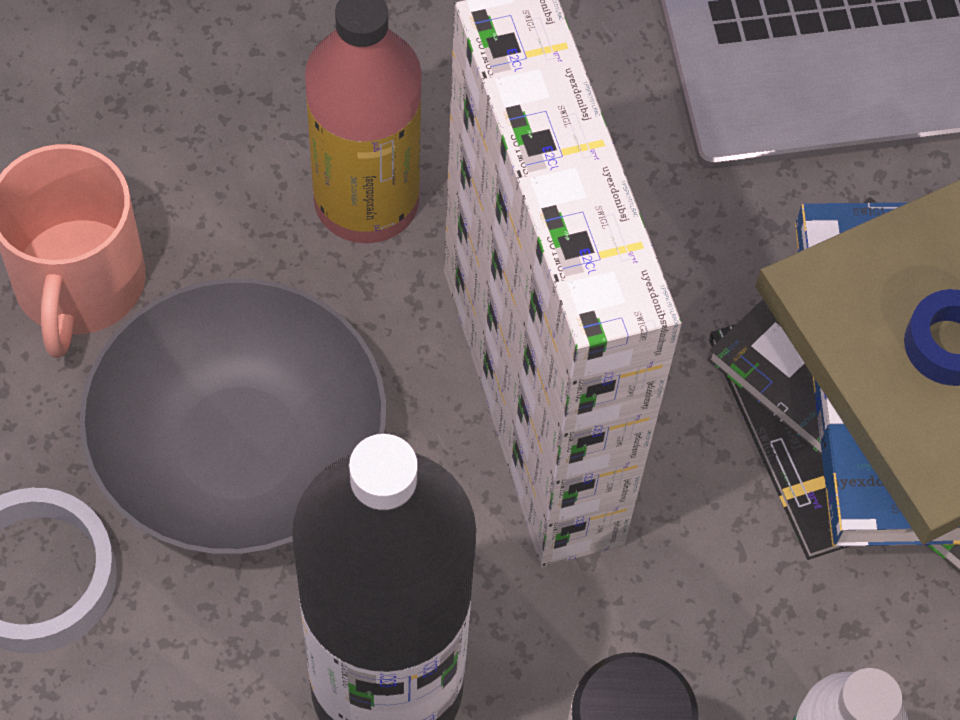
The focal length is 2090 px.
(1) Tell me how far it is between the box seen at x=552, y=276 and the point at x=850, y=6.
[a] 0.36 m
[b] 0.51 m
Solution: [b] 0.51 m
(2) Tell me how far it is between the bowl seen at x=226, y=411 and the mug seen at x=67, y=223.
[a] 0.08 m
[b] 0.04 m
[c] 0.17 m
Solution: [c] 0.17 m
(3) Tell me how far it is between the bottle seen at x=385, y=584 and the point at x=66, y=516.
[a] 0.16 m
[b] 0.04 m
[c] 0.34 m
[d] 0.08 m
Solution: [c] 0.34 m
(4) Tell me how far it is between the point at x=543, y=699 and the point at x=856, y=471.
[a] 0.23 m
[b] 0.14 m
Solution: [a] 0.23 m
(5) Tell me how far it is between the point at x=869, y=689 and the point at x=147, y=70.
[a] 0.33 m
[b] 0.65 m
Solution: [b] 0.65 m
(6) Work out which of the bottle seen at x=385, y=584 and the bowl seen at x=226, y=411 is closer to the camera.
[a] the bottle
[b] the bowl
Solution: [a] the bottle
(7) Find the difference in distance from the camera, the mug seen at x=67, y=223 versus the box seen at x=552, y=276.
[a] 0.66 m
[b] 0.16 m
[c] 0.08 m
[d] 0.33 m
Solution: [d] 0.33 m
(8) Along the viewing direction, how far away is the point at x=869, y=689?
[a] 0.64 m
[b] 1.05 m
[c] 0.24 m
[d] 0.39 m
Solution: [b] 1.05 m
